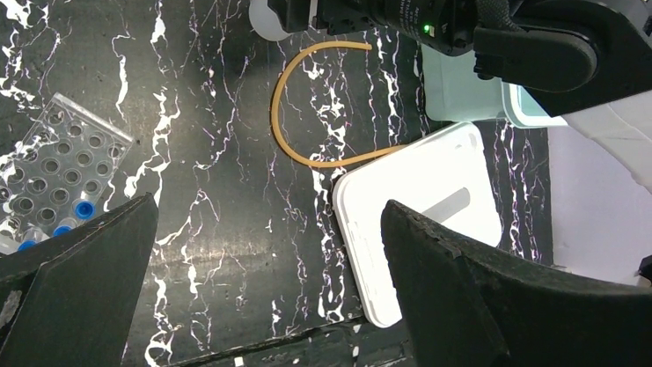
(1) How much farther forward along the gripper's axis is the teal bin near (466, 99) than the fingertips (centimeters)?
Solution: Close to 29.6cm.
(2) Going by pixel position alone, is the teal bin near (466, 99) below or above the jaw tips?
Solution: The teal bin near (466, 99) appears above the jaw tips in the image.
